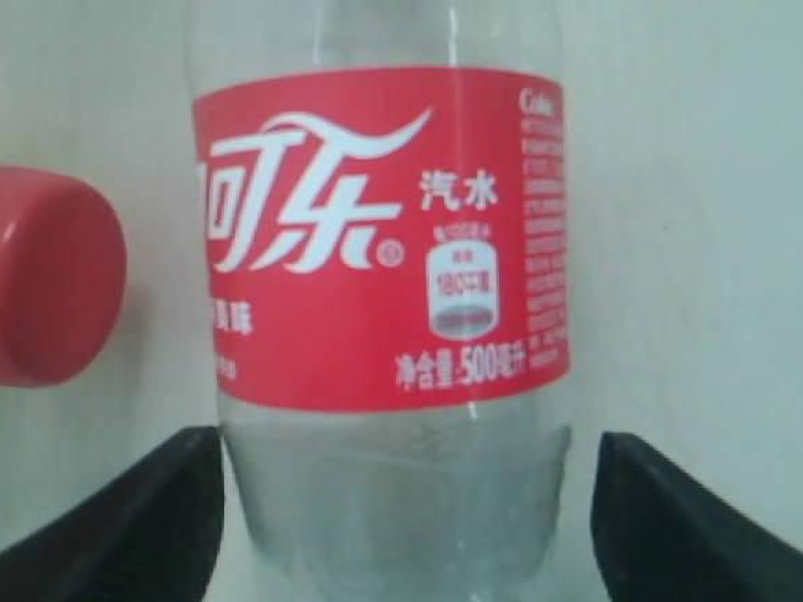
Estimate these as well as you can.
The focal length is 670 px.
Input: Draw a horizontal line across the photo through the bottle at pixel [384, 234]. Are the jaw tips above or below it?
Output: Below
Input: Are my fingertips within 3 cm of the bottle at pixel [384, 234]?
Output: No
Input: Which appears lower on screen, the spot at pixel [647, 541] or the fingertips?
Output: The spot at pixel [647, 541]
